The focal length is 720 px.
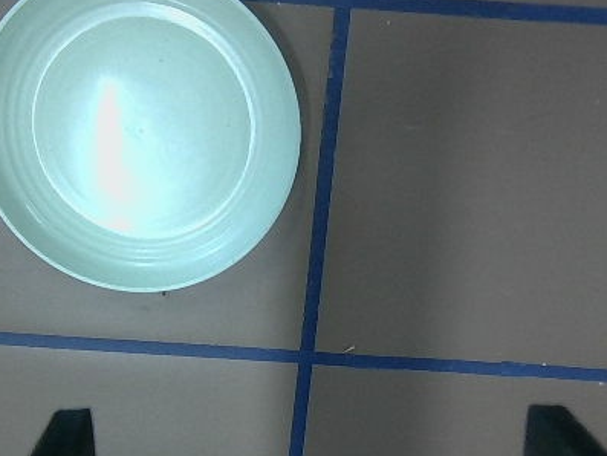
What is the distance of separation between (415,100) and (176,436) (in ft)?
0.936

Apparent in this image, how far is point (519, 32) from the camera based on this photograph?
17.43 inches

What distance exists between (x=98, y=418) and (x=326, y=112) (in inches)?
10.52

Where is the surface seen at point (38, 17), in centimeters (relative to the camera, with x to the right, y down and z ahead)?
(-15.2, -12.1, 40.6)

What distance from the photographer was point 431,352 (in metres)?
0.500

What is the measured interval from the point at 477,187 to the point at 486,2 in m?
0.113

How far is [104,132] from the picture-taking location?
438 mm

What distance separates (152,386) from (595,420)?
12.50 inches

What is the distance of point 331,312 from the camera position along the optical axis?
487 millimetres

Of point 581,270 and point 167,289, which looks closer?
point 167,289

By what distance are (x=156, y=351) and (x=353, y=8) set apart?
25.8 cm

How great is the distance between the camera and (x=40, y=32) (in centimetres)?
41.1

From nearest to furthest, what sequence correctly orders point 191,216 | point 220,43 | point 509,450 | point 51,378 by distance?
point 220,43 < point 191,216 < point 51,378 < point 509,450

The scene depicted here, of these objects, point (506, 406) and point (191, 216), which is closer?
point (191, 216)

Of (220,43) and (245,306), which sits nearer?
(220,43)

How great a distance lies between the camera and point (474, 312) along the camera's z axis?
49.3cm

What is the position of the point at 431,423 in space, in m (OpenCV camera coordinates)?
(0.092, 0.140, 0.516)

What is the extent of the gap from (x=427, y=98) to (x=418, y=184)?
0.054 m

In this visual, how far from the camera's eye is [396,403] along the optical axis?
50.9cm

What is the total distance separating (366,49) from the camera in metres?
0.440

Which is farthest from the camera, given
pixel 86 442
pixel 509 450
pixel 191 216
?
pixel 509 450

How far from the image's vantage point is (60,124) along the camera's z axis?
43.4cm

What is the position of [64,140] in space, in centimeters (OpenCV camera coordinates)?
(-14.8, -5.5, 43.7)
